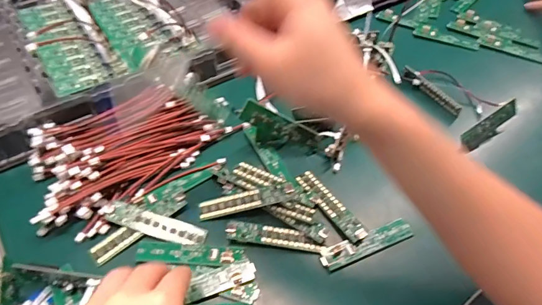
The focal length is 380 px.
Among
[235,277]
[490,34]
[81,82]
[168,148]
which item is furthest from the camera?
[490,34]

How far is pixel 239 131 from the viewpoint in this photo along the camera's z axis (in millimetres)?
391

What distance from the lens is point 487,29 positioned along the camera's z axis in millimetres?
513

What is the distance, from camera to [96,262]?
0.296 m

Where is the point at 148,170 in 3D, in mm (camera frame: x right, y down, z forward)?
(-112, 17, 346)

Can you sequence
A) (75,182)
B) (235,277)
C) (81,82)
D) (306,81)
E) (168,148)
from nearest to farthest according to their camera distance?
1. (306,81)
2. (235,277)
3. (75,182)
4. (168,148)
5. (81,82)

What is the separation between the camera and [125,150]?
1.134 ft

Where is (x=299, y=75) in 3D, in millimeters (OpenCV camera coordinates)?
(15, -41, 201)

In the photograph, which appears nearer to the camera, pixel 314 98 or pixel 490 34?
pixel 314 98

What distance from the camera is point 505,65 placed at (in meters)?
0.489

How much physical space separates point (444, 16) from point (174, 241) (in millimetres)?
479

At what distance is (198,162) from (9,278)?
0.559ft

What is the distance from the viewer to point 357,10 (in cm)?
52.4

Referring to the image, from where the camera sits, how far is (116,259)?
0.986 ft

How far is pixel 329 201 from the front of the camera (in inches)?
13.40

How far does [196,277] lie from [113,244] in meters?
0.074

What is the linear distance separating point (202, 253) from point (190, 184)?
0.068m

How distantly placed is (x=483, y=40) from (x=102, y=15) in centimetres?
50.5

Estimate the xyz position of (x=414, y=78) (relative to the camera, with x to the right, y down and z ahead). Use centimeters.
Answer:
(16.6, -8.5, 43.7)

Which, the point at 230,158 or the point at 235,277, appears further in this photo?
the point at 230,158

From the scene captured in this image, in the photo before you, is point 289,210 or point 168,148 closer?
point 289,210

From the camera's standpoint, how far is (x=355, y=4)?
51.5cm

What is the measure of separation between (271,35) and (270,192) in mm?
151
